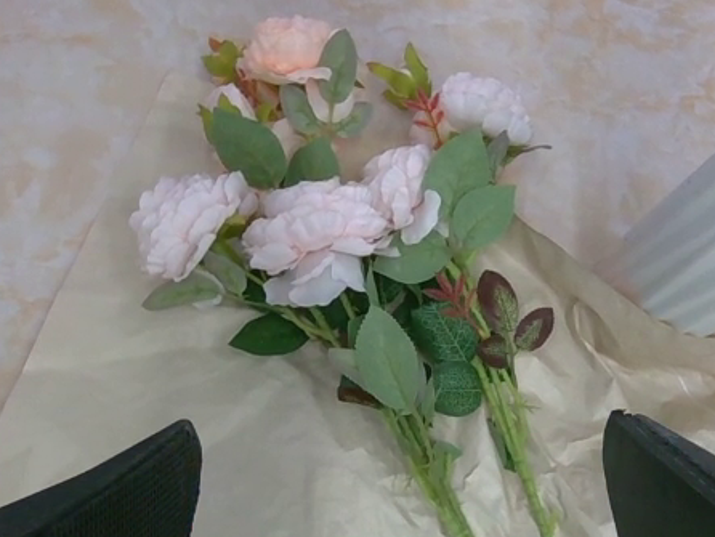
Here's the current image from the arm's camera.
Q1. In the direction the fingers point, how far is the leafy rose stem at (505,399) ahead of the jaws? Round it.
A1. 15 centimetres more.

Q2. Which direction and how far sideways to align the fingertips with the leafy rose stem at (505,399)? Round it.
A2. 5 centimetres to the right, roughly.

